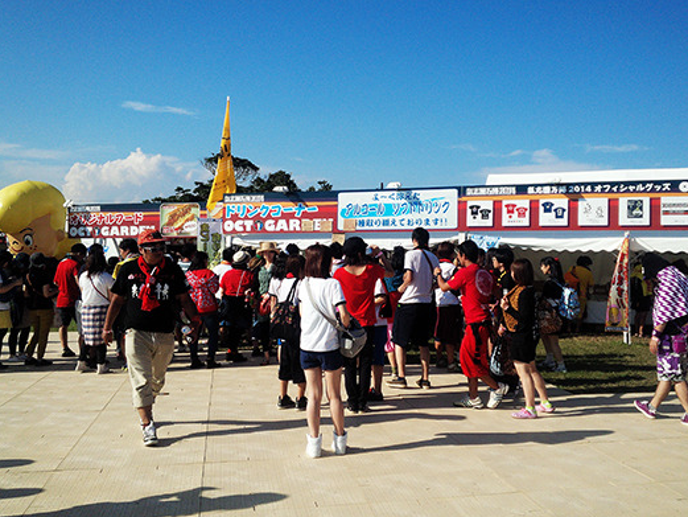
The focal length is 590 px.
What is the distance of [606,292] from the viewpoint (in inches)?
603

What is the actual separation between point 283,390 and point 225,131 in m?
12.0

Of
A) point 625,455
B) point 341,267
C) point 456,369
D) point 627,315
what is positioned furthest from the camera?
point 627,315

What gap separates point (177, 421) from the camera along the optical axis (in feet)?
20.6

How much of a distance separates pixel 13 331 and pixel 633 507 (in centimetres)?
920

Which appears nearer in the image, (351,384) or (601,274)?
(351,384)

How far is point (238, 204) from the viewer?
17.7 m

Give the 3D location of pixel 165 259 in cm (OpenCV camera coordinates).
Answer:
(-165, 1, 562)

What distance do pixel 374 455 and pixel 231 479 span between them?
1208 mm

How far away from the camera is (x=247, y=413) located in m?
6.55

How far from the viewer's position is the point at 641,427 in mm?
5787

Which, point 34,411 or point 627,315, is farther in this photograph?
point 627,315

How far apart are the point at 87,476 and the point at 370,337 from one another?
301 centimetres

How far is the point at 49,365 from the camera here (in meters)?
9.60

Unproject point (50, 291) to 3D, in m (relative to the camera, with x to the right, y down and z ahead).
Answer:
(-4.45, 0.50, 9.28)

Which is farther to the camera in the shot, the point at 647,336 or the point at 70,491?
the point at 647,336

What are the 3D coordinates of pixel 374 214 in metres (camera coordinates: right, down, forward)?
(0.84, -1.20, 16.31)

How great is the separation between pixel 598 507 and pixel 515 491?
1.86 ft

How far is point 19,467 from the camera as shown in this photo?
490 cm

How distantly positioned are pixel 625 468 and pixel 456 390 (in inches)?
120

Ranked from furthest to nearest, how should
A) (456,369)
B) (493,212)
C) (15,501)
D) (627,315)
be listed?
(493,212)
(627,315)
(456,369)
(15,501)

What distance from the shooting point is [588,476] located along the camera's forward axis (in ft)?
14.7

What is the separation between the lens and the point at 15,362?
9.78m
